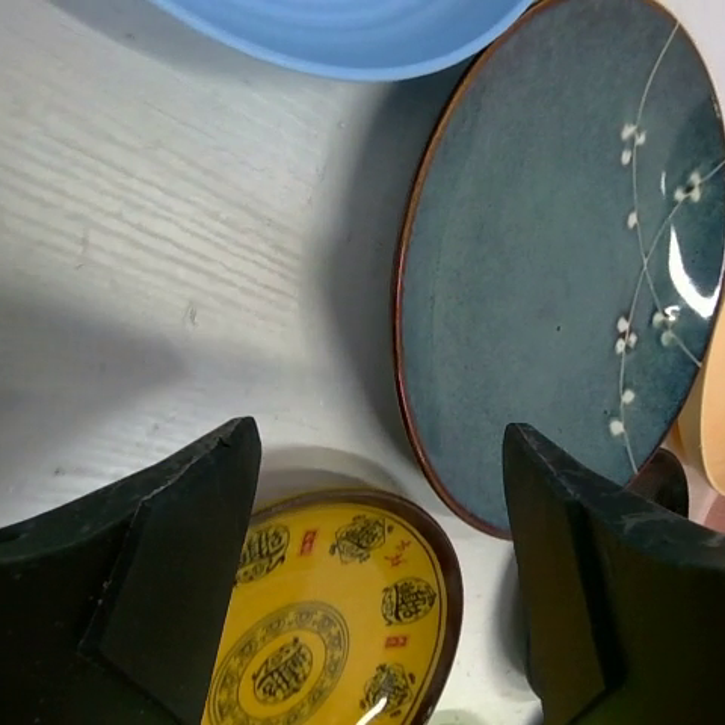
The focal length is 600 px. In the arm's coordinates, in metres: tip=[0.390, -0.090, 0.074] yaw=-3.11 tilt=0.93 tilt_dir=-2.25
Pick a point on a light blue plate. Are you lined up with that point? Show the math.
Light blue plate: pixel (339, 38)
Where the gripper would land if lowered vertically: (279, 394)
Gap right in the picture ~ 0.012 m
Gap up in the picture ~ 0.100 m
Picture right, in the arm's axes = (cos(yaw), sin(yaw)) = (cos(-3.11), sin(-3.11)) = (-1.000, -0.032)
Picture up, in the arm's axes = (-sin(yaw), cos(yaw)) = (0.032, -1.000)
Move = gap right * picture right + gap up * picture up = 0.012 * (-1.000, -0.032) + 0.100 * (0.032, -1.000) = (-0.009, -0.100) m
Goal = tip + move = (0.390, -0.090) + (-0.009, -0.100) = (0.381, -0.190) m
Length of the move = sqrt((-0.009)**2 + (-0.100)**2) = 0.100 m
Lined up (within 0.02 m)? 0.100 >= 0.02, so no
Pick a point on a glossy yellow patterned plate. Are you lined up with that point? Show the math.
Glossy yellow patterned plate: pixel (342, 630)
Where the gripper would land if lowered vertically: (279, 394)
Gap right in the picture ~ 0.022 m
Gap up in the picture ~ -0.098 m
Picture right, in the arm's axes = (cos(yaw), sin(yaw)) = (cos(-3.11), sin(-3.11)) = (-1.000, -0.032)
Picture up, in the arm's axes = (-sin(yaw), cos(yaw)) = (0.032, -1.000)
Move = gap right * picture right + gap up * picture up = 0.022 * (-1.000, -0.032) + (-0.098) * (0.032, -1.000) = (-0.025, 0.097) m
Goal = tip + move = (0.390, -0.090) + (-0.025, 0.097) = (0.365, 0.007) m
Length of the move = sqrt((-0.025)**2 + 0.097**2) = 0.100 m
Lined up (within 0.02 m)? 0.100 >= 0.02, so no
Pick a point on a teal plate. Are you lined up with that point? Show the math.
Teal plate: pixel (564, 249)
Where the gripper would land if lowered vertically: (279, 394)
Gap right in the picture ~ 0.133 m
Gap up in the picture ~ 0.042 m
Picture right, in the arm's axes = (cos(yaw), sin(yaw)) = (cos(-3.11), sin(-3.11)) = (-1.000, -0.032)
Picture up, in the arm's axes = (-sin(yaw), cos(yaw)) = (0.032, -1.000)
Move = gap right * picture right + gap up * picture up = 0.133 * (-1.000, -0.032) + 0.042 * (0.032, -1.000) = (-0.132, -0.046) m
Goal = tip + move = (0.390, -0.090) + (-0.132, -0.046) = (0.258, -0.136) m
Length of the move = sqrt((-0.132)**2 + (-0.046)**2) = 0.140 m
Lined up (within 0.02 m)? 0.140 >= 0.02, so no
